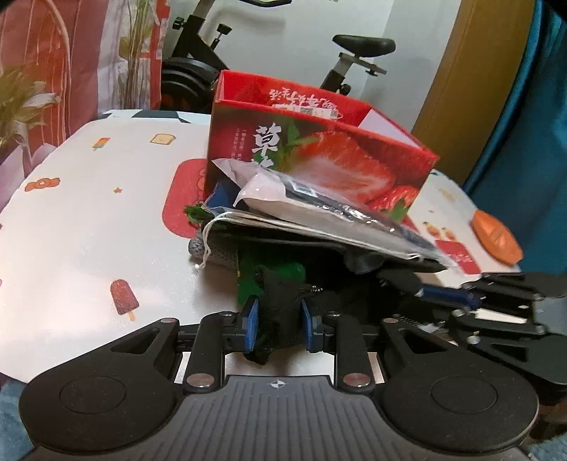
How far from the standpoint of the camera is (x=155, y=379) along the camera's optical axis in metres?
0.06

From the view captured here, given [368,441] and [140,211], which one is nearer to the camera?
[368,441]

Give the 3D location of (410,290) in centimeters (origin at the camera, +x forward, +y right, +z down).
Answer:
(16.6, 9.2, 3.5)

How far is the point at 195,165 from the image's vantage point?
0.37m

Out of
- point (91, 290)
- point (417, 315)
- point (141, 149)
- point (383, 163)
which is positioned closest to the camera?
point (417, 315)

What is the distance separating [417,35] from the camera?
0.70 meters

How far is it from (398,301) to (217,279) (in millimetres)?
157

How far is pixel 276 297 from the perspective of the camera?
0.470ft

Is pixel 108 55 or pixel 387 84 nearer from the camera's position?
pixel 108 55

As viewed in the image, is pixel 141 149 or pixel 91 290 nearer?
pixel 91 290

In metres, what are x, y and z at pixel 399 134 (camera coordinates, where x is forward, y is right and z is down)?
(0.391, 0.204, -0.177)

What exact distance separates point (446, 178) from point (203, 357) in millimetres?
844

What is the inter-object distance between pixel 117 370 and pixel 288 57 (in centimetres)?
131.2

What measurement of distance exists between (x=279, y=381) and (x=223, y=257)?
7.26 inches

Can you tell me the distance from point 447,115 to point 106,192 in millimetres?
922

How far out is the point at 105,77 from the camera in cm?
41.0

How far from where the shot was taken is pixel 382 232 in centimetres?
19.5

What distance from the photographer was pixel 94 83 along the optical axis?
37.8cm

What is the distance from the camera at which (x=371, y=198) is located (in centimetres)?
34.8

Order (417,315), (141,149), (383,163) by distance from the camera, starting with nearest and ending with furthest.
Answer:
1. (417,315)
2. (383,163)
3. (141,149)

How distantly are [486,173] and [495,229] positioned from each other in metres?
0.27

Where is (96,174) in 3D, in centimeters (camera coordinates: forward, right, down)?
(30.2, -25.7, -9.2)

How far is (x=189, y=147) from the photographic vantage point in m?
0.41
